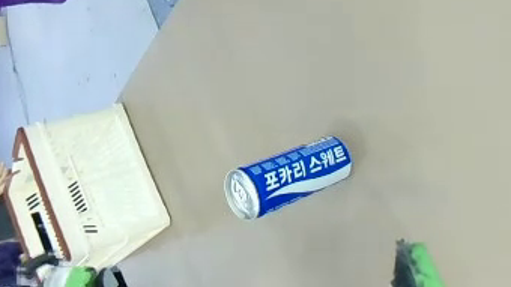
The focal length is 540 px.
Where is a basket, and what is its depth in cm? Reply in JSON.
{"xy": [86, 185], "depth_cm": 90.4}
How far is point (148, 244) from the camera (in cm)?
107.7
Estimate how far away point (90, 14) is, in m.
2.978
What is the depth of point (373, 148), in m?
0.551
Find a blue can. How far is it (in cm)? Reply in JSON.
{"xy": [289, 178], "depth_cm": 52.1}
